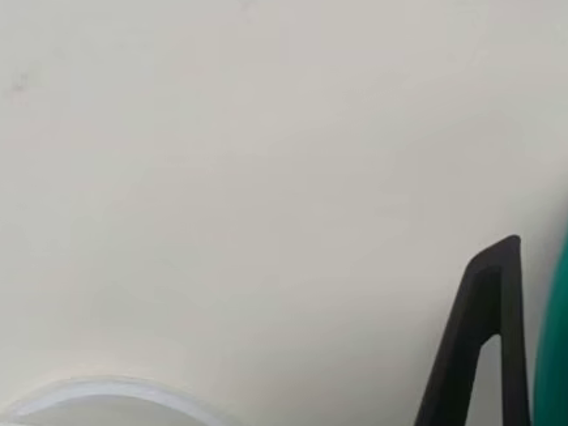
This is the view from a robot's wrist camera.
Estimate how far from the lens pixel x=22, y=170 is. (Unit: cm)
Pixel x=22, y=170 sits about 20.3 centimeters away.
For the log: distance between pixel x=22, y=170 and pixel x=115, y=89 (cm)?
I get 3.0 centimeters.
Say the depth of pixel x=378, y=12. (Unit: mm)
162 millimeters.
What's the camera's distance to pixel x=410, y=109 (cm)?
It's roughly 16.1 centimeters from the lens.
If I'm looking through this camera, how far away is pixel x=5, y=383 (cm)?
It's 21.3 centimeters away.
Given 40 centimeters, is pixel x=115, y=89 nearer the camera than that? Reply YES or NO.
YES
